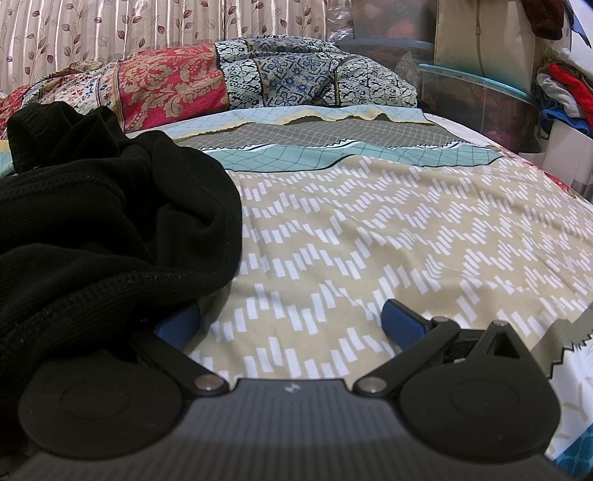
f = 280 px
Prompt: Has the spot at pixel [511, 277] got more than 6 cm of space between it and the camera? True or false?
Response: true

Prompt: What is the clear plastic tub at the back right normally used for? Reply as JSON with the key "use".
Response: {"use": "storing things"}

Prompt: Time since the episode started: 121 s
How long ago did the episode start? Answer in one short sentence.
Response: The episode started 121 seconds ago.

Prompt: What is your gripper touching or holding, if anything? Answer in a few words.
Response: Black fabric, on the left finger

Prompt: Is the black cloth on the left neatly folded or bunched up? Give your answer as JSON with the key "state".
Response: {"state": "bunched up"}

